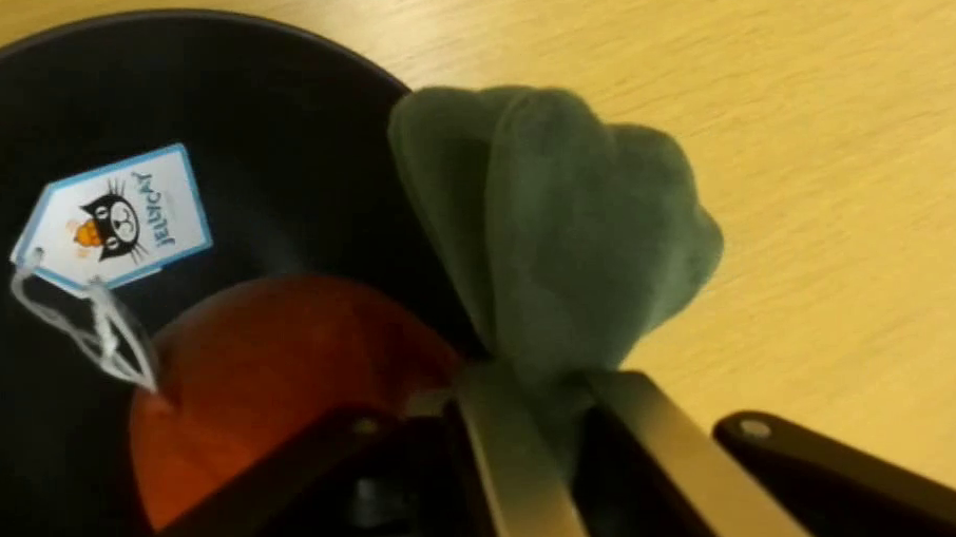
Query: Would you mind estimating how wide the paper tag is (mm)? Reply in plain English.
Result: About 34 millimeters across.
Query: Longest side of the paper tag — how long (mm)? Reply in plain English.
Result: I'd say 53 millimeters.
